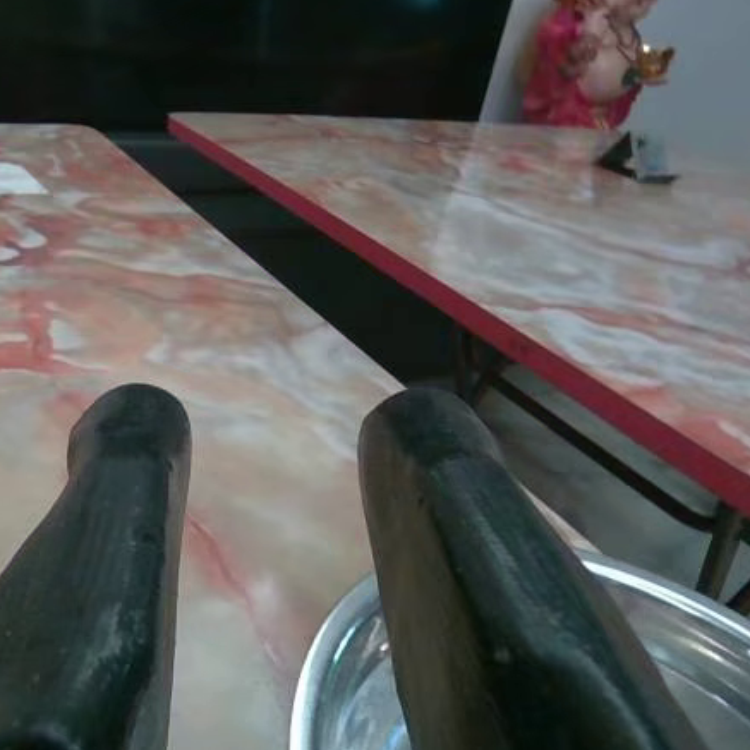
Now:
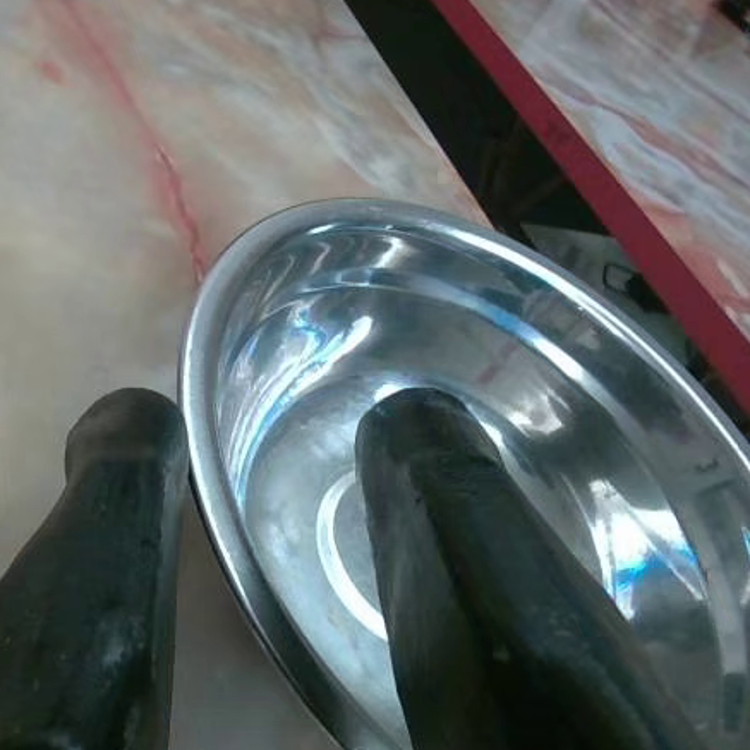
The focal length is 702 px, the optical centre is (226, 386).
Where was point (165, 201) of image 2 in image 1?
[211, 573]
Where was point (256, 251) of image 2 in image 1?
[327, 661]
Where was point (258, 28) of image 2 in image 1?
[233, 355]
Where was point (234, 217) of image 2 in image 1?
[276, 564]
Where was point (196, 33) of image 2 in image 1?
[185, 383]
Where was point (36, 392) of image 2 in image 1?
out of view
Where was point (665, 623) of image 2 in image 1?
out of view
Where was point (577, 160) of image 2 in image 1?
[548, 366]
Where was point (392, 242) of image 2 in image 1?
hidden
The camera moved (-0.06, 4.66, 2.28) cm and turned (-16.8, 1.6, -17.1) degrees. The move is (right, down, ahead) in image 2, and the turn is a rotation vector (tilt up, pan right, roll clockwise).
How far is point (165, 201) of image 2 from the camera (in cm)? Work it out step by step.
Same point in image 1: (211, 573)
Lens distortion: small
Without the rotation = (211, 573) rotated by (16.8, -1.6, 17.1) degrees = (170, 351)
Shift in y = 351 - 201 = 150 px
Pixels from centre = 351 - 386 = -35 px
Depth = (focal length * move down - pixels from centre * move ahead) / shift = (702 * 4.66 - (-35) * 2.28) / 150 = (3271.32 - (-79.8)) / 150 = 3351.12 / 150 = 22.3 cm
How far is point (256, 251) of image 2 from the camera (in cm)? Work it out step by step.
Same point in image 1: (327, 661)
Lens distortion: small
Without the rotation = (327, 661) rotated by (16.8, -1.6, 17.1) degrees = (251, 458)
Shift in y = 458 - 251 = 207 px
Pixels from centre = 458 - 386 = 72 px
Depth = (focal length * move down - pixels from centre * move ahead) / shift = (702 * 4.66 - 72 * 2.28) / 207 = (3271.32 - 164.16) / 207 = 3107.16 / 207 = 15.0 cm
